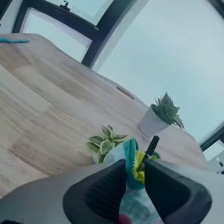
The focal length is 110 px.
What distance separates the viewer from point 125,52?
81.6 centimetres

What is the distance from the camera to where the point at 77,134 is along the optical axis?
10.21 inches

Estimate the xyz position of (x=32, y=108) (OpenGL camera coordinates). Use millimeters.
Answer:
(-192, 6, -239)

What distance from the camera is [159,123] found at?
343mm

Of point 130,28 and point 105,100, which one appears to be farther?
point 130,28

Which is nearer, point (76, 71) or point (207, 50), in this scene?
point (76, 71)

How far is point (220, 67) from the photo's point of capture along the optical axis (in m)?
0.651

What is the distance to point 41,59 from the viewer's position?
0.398 metres

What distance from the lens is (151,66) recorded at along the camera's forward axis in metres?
0.828

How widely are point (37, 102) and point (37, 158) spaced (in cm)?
14.2

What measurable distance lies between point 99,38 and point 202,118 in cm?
129.3

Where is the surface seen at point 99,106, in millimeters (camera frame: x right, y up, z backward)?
(-45, 19, -387)

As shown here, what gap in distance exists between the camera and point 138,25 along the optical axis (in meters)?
0.686

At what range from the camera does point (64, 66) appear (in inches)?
17.89

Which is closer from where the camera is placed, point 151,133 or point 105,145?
point 105,145

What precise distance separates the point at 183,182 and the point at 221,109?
141.7 cm

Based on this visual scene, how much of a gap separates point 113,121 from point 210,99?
3.643 feet

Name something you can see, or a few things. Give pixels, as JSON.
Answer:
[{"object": "black pen", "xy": [151, 143]}]
